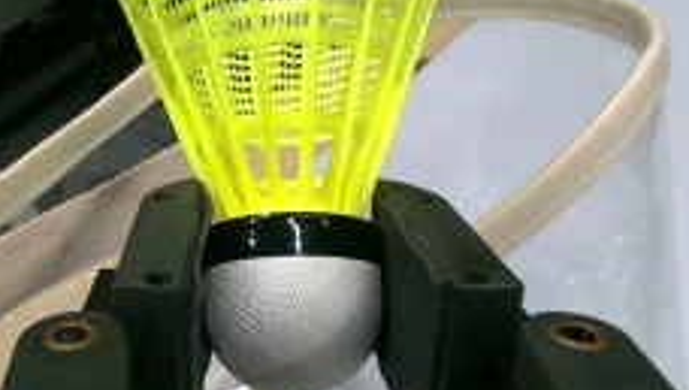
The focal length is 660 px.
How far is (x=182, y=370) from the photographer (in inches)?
2.96

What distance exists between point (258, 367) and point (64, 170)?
10.1 cm

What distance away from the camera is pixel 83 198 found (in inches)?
7.88

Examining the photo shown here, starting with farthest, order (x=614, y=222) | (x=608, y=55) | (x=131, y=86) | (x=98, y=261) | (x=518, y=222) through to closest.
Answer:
(x=608, y=55), (x=614, y=222), (x=98, y=261), (x=131, y=86), (x=518, y=222)

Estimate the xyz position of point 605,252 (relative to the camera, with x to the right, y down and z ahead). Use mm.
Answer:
(135, 31, 365)

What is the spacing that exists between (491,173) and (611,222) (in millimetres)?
72

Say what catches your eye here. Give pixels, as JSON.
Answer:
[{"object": "yellow shuttlecock", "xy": [294, 101]}]

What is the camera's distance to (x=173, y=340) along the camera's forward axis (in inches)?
2.90

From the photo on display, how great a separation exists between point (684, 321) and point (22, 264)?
0.30m

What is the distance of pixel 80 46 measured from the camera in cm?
181.7

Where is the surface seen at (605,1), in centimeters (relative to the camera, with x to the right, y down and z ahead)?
(6.5, -4.9, 18.0)

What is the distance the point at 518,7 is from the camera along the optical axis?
7.60 inches

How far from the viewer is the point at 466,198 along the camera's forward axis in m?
0.40

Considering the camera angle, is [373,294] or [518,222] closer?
[373,294]

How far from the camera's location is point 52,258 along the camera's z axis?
0.669ft

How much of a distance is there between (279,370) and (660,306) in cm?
30.1

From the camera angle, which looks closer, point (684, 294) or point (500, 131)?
point (684, 294)

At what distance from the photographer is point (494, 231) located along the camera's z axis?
143 millimetres
